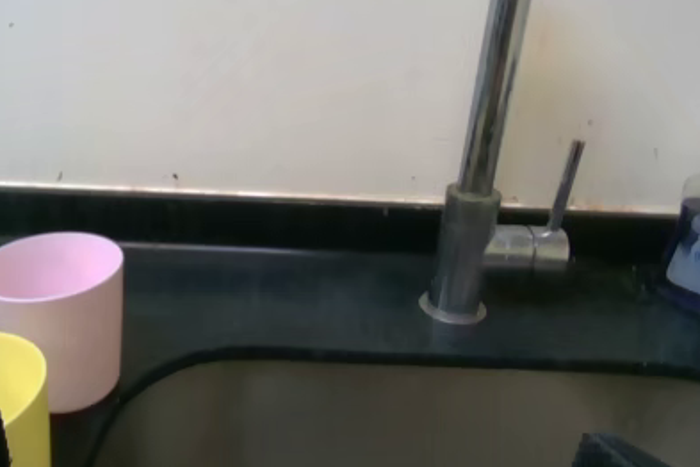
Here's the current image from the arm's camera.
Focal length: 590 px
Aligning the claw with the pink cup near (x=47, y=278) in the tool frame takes 14 centimeters to the left and 10 centimeters down.
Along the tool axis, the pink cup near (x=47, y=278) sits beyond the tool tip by 21 centimeters.
